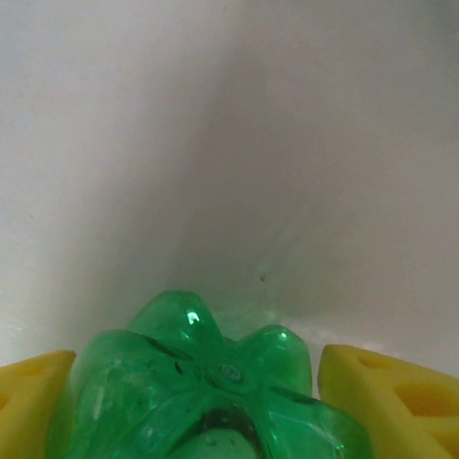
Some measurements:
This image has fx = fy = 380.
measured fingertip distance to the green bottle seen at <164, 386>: 0.03 m
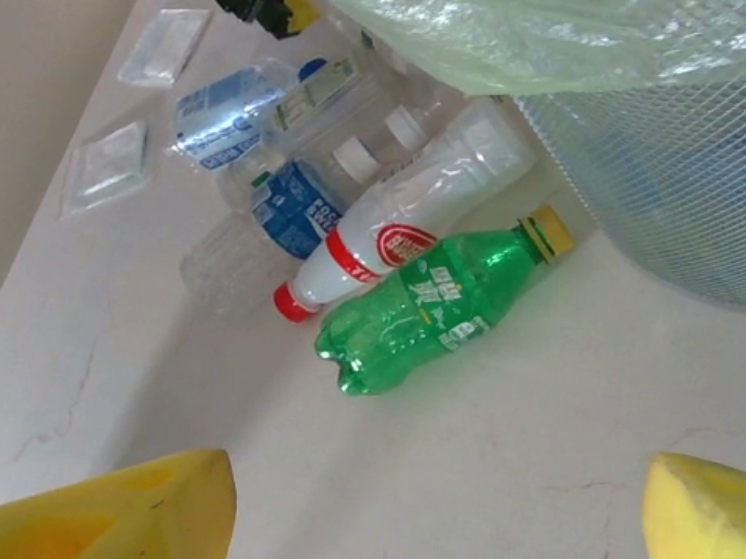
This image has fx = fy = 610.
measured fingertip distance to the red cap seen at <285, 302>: 0.35 m
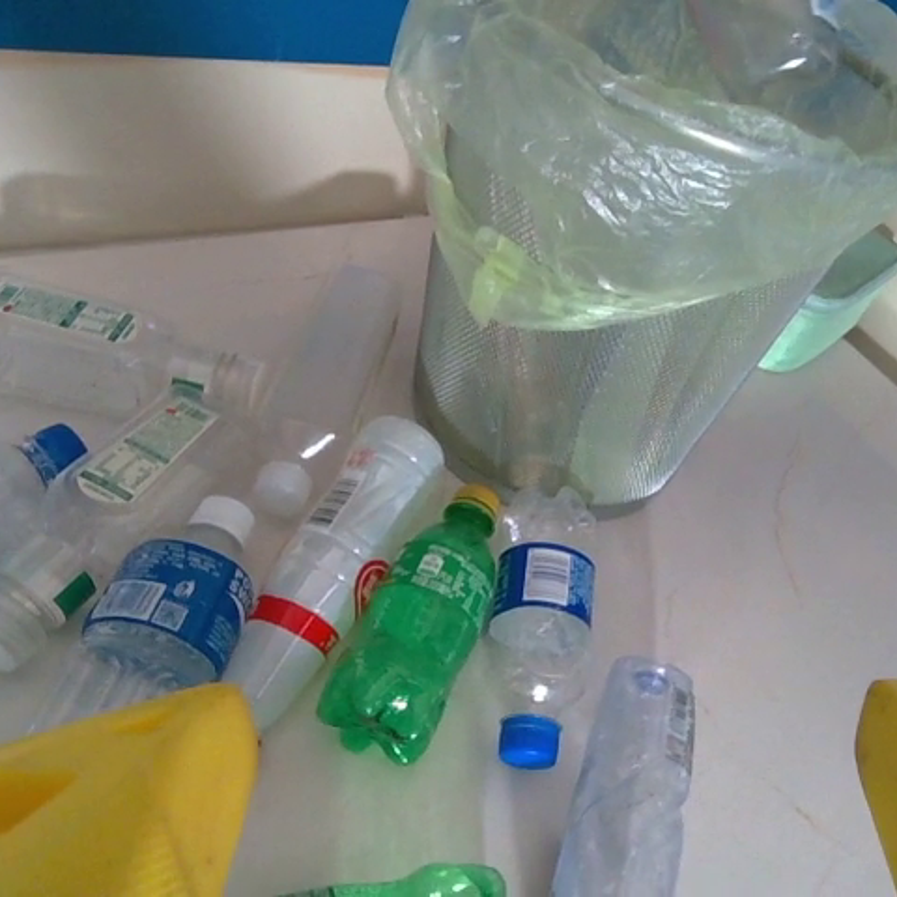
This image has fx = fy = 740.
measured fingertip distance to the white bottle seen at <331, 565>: 0.30 m
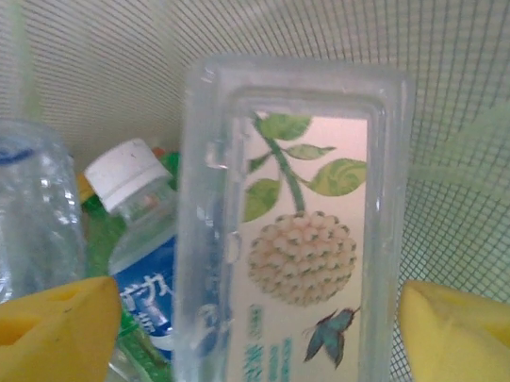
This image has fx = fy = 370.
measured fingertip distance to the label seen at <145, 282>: 0.06 m
